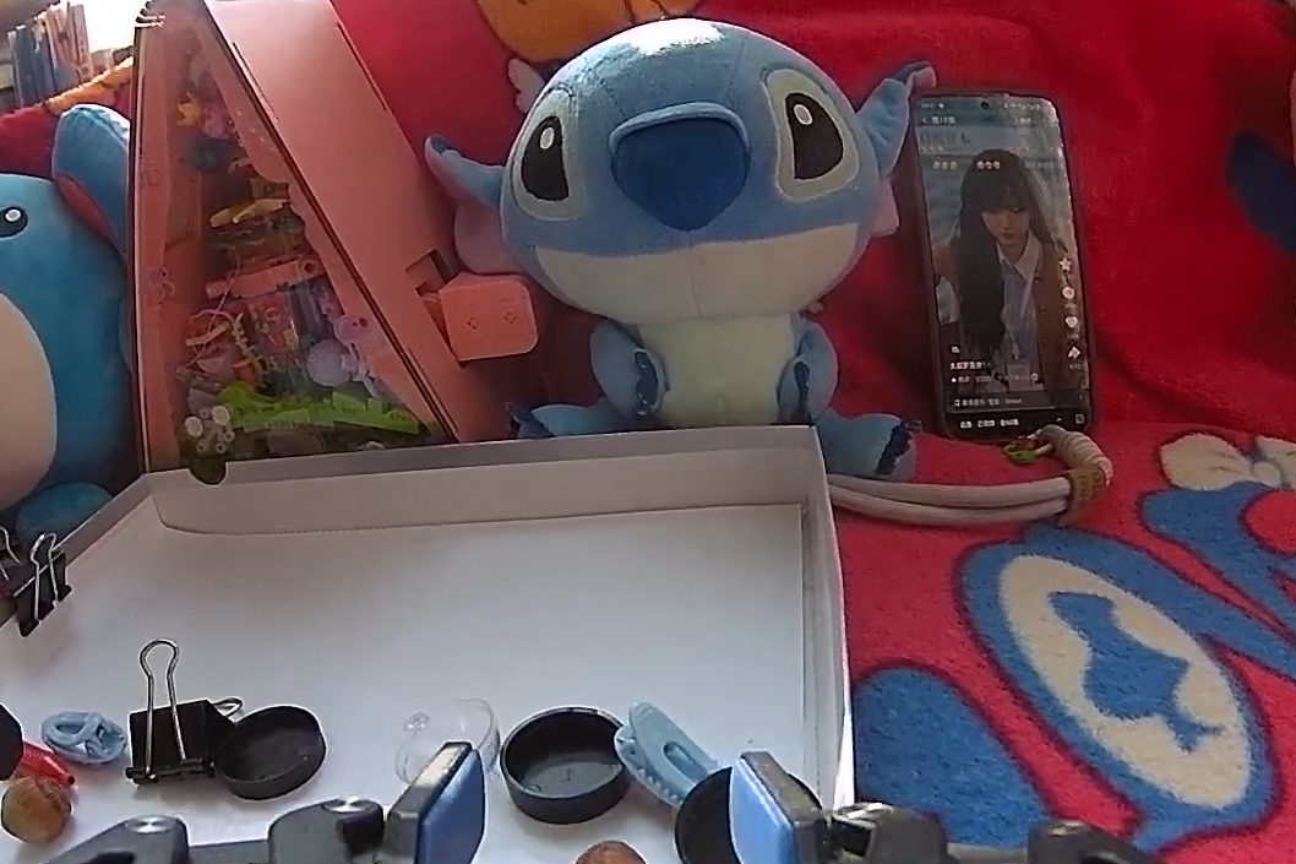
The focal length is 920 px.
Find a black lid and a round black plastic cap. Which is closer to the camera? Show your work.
Black lid: pixel (704, 851), depth ≈ 20.0 cm
Round black plastic cap: pixel (562, 769), depth ≈ 23.3 cm
Comparison: 20.0 < 23.3
Closer: black lid
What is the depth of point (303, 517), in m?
0.378
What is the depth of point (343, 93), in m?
0.365
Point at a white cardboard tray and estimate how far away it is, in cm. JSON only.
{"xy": [671, 569], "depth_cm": 31.6}
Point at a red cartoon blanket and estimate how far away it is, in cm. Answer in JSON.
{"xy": [1290, 674], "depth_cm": 21.9}
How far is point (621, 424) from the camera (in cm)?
35.8
